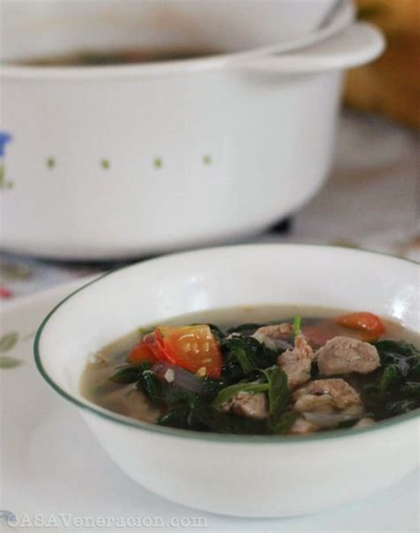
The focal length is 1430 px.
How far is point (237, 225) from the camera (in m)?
0.776
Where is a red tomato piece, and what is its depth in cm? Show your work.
Position in the image: (190, 348)
Endpoints: (156, 329), (221, 364)
Apparent size = √((221 − 156)² + (364 − 329)²) = 74 px
True size ≈ 2.9 cm
Depth = focal length × true size / apparent size = 1430 × 2.9 / 74 = 56.0 cm
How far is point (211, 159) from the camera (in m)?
0.744
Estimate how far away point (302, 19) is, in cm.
82.8
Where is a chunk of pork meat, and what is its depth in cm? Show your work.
Position in the image: (327, 397)
Endpoints: (292, 396), (360, 397)
Apparent size = √((360 − 292)² + (397 − 396)²) = 68 px
True size ≈ 2.5 cm
Depth = focal length × true size / apparent size = 1430 × 2.5 / 68 = 52.6 cm
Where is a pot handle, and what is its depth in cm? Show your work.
Position in the image: (325, 52)
Endpoints: (242, 66), (384, 40)
Apparent size = √((384 − 242)² + (66 − 40)²) = 144 px
True size ≈ 7.3 cm
Depth = focal length × true size / apparent size = 1430 × 7.3 / 144 = 72.5 cm
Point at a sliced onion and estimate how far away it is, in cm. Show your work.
Position in the image: (178, 376)
Endpoints: (153, 365), (202, 388)
Apparent size = √((202 − 153)² + (388 − 365)²) = 54 px
True size ≈ 2.1 cm
Depth = focal length × true size / apparent size = 1430 × 2.1 / 54 = 55.6 cm
